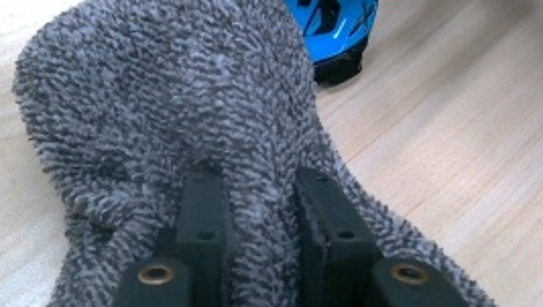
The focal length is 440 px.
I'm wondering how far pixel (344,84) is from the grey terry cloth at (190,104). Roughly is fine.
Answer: Just about 0.10 m.
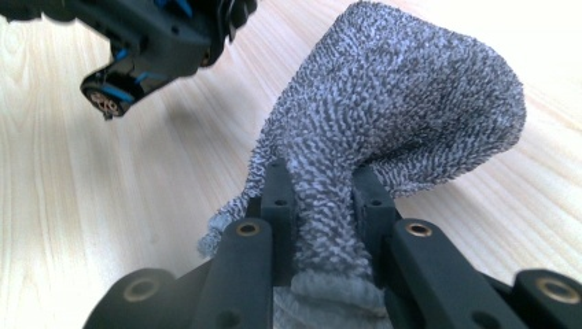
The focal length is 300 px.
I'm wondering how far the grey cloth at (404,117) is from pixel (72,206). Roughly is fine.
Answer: Just about 0.22 m.
